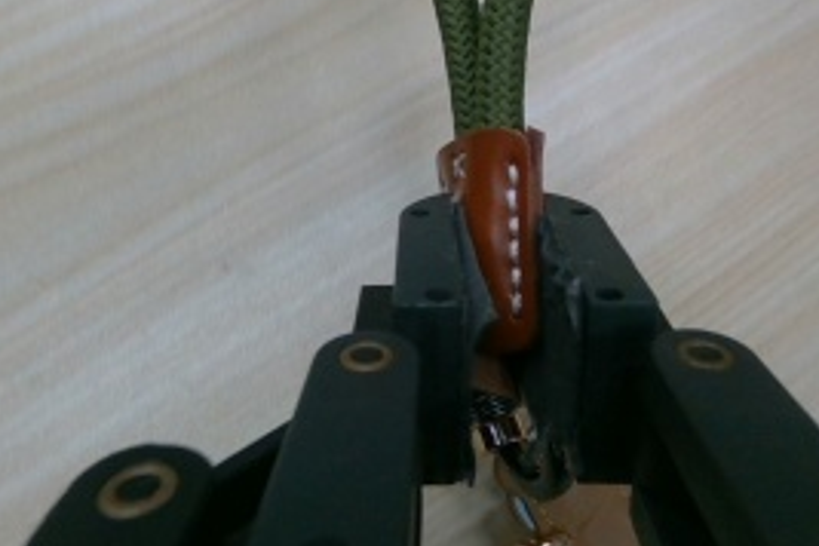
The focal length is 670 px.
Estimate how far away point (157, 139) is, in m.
0.152
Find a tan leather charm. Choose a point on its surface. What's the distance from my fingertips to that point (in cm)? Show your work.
Where the fingertips would meet: at (498, 246), depth: about 11.4 cm
Tan leather charm: at (489, 164), depth: about 8.9 cm
Forward = object depth - fingertip depth = 8.9 - 11.4 = -2.5 cm
Right of the fingertips: about -0.3 cm
Down from the fingertips: about -1.3 cm
Total distance = sqrt(forward^2 + right^2 + down^2) = sqrt((-2.5)^2 + (-0.3)^2 + (-1.3)^2) = 2.8 cm
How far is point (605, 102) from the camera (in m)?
0.163
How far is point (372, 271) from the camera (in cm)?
14.5
